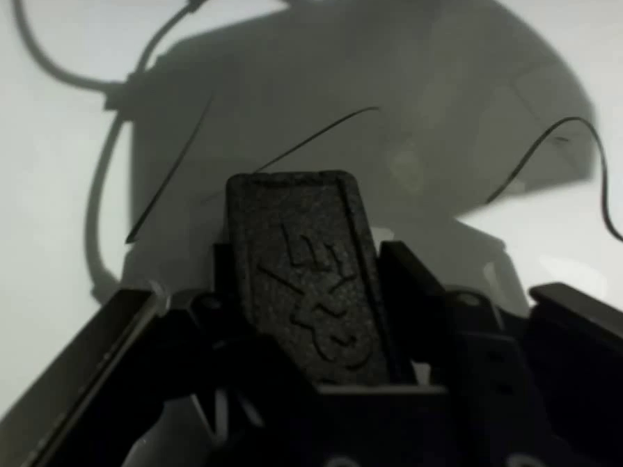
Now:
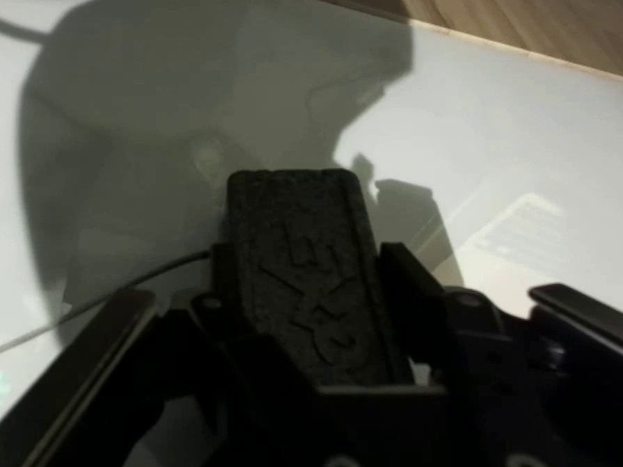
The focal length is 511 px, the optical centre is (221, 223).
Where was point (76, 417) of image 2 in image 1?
on the gripper
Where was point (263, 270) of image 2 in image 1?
moved
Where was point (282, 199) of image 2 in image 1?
moved
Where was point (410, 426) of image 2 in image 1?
on the gripper
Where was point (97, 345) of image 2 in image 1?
on the gripper
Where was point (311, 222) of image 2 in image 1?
moved
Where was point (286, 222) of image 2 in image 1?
moved
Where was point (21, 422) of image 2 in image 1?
on the gripper
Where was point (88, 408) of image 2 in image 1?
on the gripper
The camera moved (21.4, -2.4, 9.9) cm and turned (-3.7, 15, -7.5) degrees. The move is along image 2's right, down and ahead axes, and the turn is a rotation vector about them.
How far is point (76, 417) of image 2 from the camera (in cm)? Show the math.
Match in image 1: it moves with the camera, so can't triangulate
Depth by eye ≈ 8.6 cm
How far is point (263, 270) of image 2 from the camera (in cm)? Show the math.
Match in image 1: it moved, so can't triangulate
Depth by eye ≈ 16.0 cm
